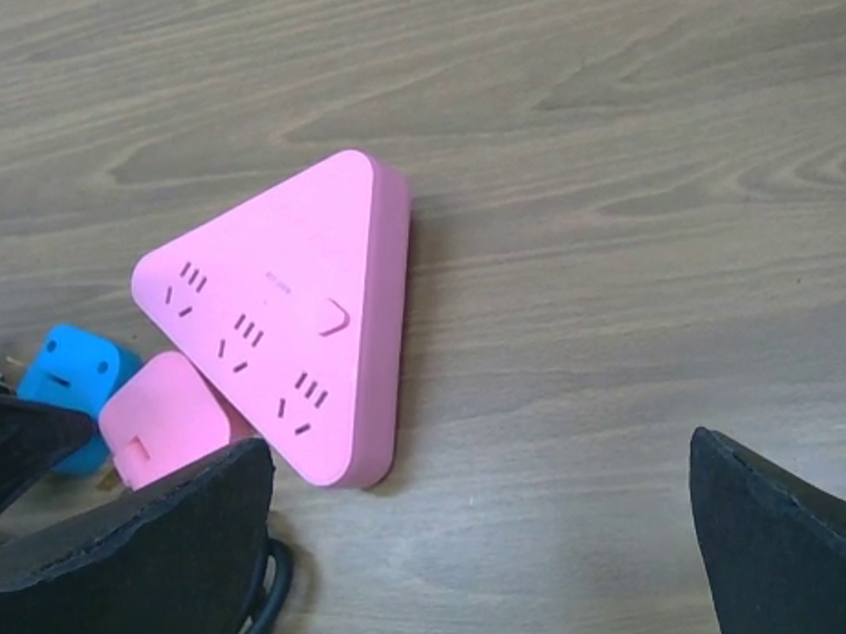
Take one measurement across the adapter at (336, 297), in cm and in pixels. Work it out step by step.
Actual span ≈ 10.1 cm
Edges: (228, 399), (408, 231)
Span in pixels = sqrt((408 - 228)^2 + (399 - 231)^2) = 246 px
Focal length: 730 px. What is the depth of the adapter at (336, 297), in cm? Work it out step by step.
Depth = focal length * actual span / span in pixels = 730 * 10.1 / 246 = 30.0 cm
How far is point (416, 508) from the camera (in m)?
0.293
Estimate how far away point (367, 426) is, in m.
0.278
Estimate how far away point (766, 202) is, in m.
0.290
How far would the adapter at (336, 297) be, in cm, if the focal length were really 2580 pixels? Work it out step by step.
Depth = focal length * actual span / span in pixels = 2580 * 10.1 / 246 = 105.9 cm
